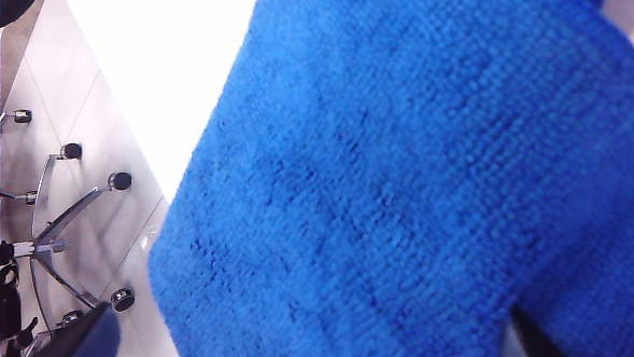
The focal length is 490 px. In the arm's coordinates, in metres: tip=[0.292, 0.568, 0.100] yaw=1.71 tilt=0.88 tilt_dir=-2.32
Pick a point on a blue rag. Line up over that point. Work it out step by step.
Blue rag: pixel (438, 147)
Spot straight below the gripper: (375, 284)
Gap right in the picture: about 0.017 m
Gap up in the picture: about 0.031 m
Picture right, in the arm's axes = (cos(yaw), sin(yaw)) = (cos(1.71), sin(1.71)) = (-0.139, 0.990)
Picture up, in the arm's axes = (-sin(yaw), cos(yaw)) = (-0.990, -0.139)
Move = gap right * picture right + gap up * picture up = 0.017 * (-0.139, 0.990) + 0.031 * (-0.990, -0.139) = (-0.033, 0.013) m
New position = tip + move = (0.292, 0.568) + (-0.033, 0.013) = (0.259, 0.581) m
Length of the move = sqrt((-0.033)^2 + 0.013^2) = 0.035 m
Lined up before moving (within 0.02 m)? 0.035 >= 0.02, so no
